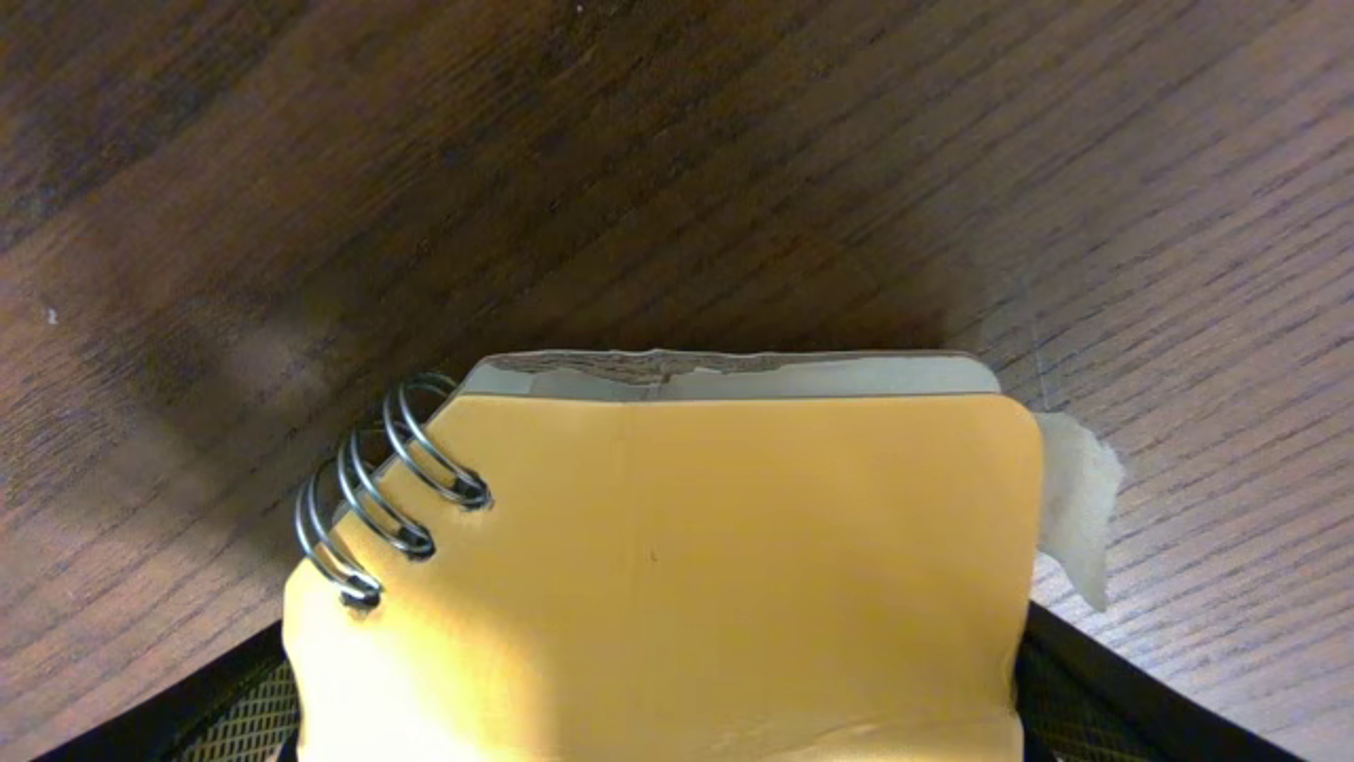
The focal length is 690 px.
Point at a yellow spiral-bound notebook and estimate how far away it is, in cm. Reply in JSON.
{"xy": [726, 589], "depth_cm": 6.9}
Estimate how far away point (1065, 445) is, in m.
0.090
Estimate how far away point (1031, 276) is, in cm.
8.0
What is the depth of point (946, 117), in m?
0.071
